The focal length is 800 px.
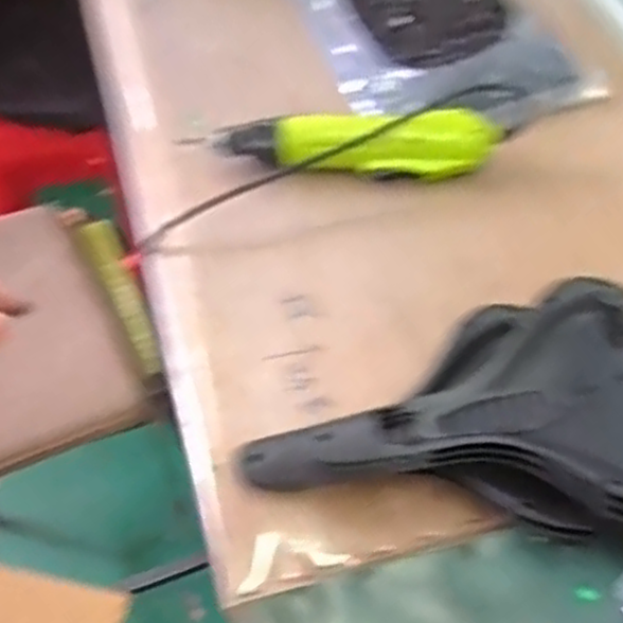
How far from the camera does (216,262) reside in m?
0.682

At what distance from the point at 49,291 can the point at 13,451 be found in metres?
0.215

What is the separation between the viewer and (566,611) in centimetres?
43.9

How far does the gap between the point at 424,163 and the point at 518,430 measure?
31.3 centimetres

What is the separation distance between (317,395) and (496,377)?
138 millimetres

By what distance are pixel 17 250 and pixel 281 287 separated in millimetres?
444

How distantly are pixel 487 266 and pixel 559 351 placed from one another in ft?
0.512

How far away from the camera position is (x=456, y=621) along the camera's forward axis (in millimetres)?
444

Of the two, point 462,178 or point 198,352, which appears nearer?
point 198,352

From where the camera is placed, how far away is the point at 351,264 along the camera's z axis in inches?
26.13

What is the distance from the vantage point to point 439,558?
47.1cm

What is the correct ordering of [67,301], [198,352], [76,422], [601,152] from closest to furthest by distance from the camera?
[198,352]
[601,152]
[76,422]
[67,301]

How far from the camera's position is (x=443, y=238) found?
679 mm

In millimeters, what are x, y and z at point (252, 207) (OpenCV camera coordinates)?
(-44, -79, 695)

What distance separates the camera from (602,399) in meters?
0.483

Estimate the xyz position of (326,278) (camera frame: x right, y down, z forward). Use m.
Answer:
(0.014, -0.023, 0.655)

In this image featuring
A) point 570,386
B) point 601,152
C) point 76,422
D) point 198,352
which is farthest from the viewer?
point 76,422

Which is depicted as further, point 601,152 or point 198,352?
point 601,152

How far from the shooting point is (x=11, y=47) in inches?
48.11

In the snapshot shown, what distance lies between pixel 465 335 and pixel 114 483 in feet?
3.028

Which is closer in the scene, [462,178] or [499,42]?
[462,178]

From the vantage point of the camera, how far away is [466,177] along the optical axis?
72.3 cm

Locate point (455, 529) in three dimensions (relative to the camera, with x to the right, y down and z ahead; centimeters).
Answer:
(9.1, 13.7, 48.8)
